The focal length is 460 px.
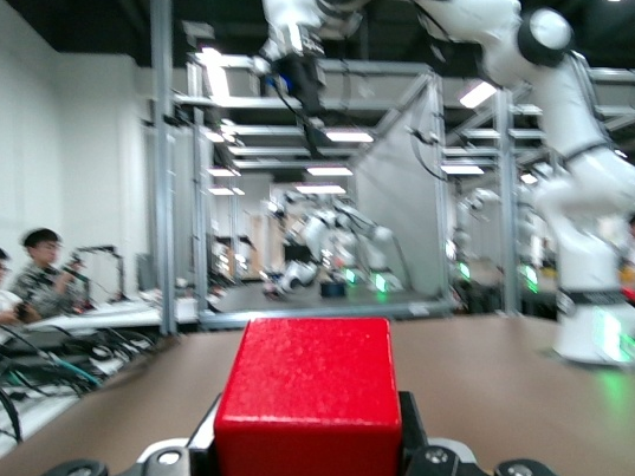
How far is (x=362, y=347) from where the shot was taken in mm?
143

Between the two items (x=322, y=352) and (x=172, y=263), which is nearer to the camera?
(x=322, y=352)

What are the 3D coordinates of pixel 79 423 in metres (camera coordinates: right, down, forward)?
(-0.364, 0.285, 0.716)

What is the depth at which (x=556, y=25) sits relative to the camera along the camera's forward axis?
882 mm

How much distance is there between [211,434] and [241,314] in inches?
78.76

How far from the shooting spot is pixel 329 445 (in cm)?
11.8

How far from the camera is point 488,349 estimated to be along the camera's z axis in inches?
42.88

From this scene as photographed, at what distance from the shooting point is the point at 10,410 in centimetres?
72.0

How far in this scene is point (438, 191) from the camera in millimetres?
2395

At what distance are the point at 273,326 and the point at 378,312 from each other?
2.048m

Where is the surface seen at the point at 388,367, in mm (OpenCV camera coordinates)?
(21, 39, 135)

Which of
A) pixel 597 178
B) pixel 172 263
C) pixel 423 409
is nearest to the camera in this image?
pixel 423 409

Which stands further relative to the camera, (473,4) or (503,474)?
(473,4)

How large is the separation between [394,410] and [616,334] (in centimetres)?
92.1

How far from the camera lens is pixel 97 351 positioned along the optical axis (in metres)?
1.212

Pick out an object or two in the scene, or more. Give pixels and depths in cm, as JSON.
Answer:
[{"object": "red block", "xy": [306, 409], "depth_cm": 12.2}]

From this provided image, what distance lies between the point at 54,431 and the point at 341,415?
0.729 metres

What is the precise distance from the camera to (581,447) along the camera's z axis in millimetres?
529
